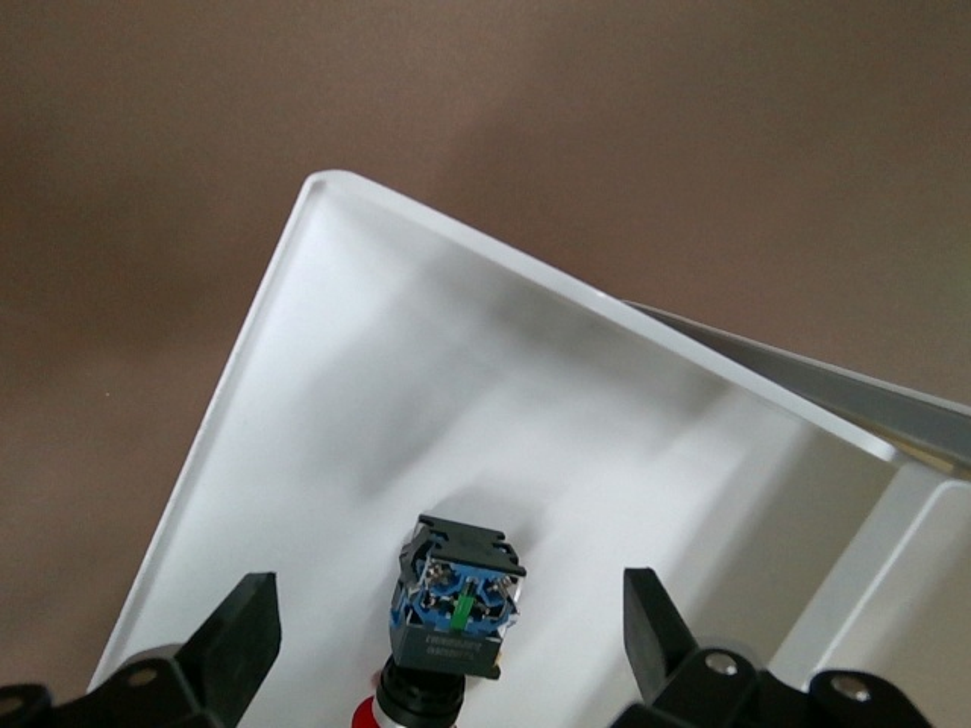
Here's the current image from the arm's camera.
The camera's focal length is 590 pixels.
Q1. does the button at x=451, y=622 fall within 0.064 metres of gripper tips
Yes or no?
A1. yes

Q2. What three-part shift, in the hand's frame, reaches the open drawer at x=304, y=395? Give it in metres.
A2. left: 0.048 metres, up: 0.048 metres, forward: 0.029 metres

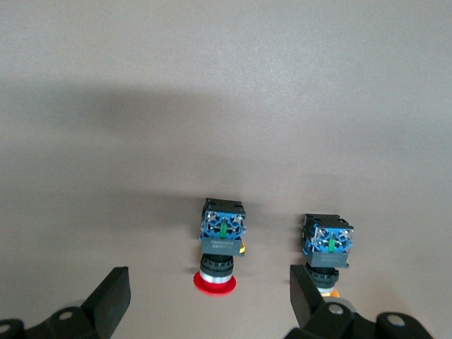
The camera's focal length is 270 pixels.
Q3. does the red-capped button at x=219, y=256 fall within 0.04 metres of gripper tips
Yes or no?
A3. no

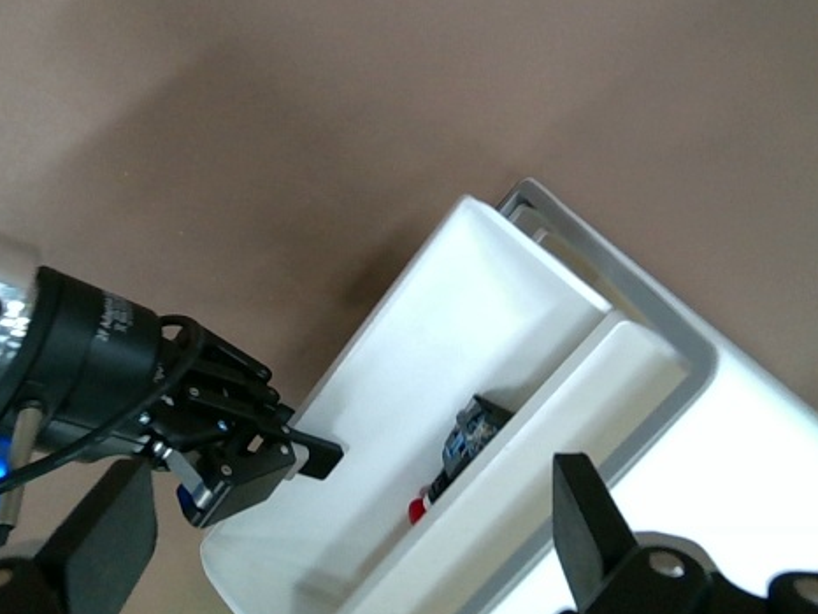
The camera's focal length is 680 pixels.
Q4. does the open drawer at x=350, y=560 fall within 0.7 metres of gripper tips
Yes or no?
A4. yes

